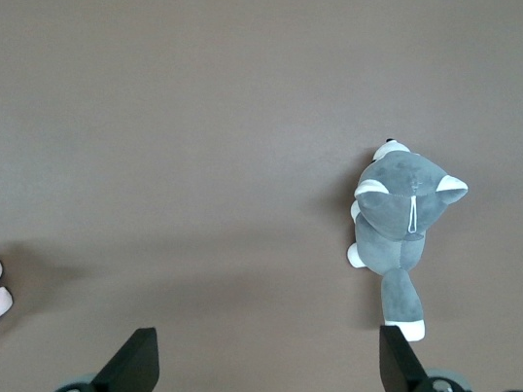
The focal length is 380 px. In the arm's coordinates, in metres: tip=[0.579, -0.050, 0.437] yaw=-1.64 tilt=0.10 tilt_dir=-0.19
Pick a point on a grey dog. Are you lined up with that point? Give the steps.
Grey dog: pixel (400, 223)
Spot straight below the gripper: (281, 228)
Offset right in the picture ~ 0.152 m
Offset up in the picture ~ 0.019 m
Picture right, in the arm's axes = (cos(yaw), sin(yaw)) = (cos(-1.64), sin(-1.64)) = (-0.069, -0.998)
Picture up, in the arm's axes = (-sin(yaw), cos(yaw)) = (0.998, -0.069)
Move = offset right * picture right + offset up * picture up = 0.152 * (-0.069, -0.998) + 0.019 * (0.998, -0.069) = (0.008, -0.153) m
Target = tip + move = (0.579, -0.050) + (0.008, -0.153) = (0.587, -0.203) m
Distance to move = sqrt(0.008**2 + (-0.153)**2) = 0.153 m
Lined up (within 0.02 m)? 0.153 >= 0.02, so no
